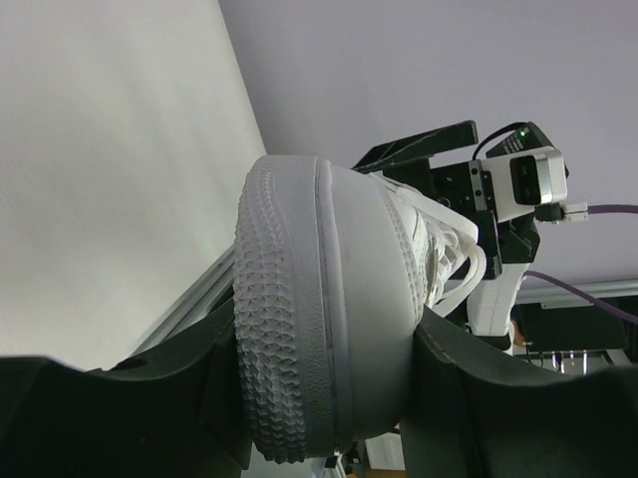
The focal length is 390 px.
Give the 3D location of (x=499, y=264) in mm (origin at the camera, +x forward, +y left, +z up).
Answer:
(358, -162, -23)

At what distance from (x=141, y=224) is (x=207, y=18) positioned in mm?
415

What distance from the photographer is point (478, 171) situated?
1.148ft

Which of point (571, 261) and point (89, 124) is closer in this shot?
point (89, 124)

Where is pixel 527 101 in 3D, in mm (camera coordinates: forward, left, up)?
(701, -371, 252)

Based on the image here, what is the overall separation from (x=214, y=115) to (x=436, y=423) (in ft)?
2.131

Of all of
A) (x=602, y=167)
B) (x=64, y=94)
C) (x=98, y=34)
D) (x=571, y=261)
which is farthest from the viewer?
(x=571, y=261)

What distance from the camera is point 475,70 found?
0.698 m

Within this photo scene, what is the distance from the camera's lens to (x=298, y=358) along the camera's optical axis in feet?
0.307

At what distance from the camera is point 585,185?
2.442 feet

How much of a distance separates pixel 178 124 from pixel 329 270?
52.6cm

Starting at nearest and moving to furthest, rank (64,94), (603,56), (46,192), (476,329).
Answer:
1. (46,192)
2. (64,94)
3. (476,329)
4. (603,56)

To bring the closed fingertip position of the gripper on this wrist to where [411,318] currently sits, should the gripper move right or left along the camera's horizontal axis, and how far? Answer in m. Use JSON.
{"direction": "right", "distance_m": 0.021}

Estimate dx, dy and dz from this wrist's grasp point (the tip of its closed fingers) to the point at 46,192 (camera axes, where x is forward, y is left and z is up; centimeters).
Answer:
(20.4, 25.6, 6.2)

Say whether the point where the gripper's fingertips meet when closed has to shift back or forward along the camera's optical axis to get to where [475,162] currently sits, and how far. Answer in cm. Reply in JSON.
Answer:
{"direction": "forward", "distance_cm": 20.3}

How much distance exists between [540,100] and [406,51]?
0.259 meters

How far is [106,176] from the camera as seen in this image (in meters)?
0.419

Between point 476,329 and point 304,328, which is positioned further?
point 476,329

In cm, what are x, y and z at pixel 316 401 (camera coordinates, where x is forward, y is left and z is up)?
(9.5, 0.2, -4.0)

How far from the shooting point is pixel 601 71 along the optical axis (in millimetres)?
653

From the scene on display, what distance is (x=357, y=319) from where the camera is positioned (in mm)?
97

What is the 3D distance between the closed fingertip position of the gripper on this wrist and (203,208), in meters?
0.471

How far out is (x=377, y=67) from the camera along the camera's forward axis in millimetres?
737

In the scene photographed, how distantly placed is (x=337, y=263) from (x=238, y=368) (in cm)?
3.5

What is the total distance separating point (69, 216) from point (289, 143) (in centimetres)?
54.0

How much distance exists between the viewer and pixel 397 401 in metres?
0.102

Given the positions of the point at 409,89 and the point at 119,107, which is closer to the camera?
the point at 119,107
